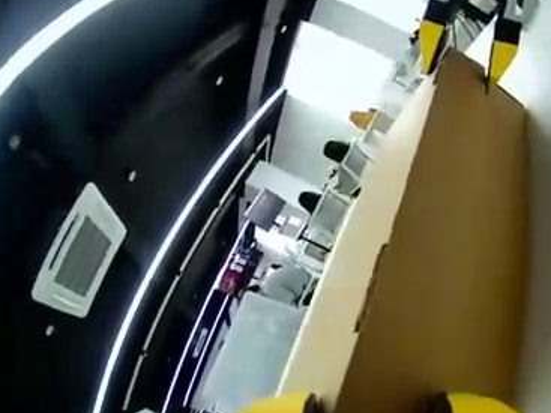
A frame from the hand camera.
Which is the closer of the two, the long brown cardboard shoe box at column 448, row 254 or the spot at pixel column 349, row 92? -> The long brown cardboard shoe box at column 448, row 254.
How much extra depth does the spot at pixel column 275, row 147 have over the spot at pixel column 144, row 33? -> 4.65m.
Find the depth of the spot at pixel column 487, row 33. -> 0.50m.
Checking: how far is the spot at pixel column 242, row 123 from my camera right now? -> 5.30m.
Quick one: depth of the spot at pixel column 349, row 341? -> 0.12m.
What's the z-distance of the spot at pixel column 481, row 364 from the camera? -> 0.10m.
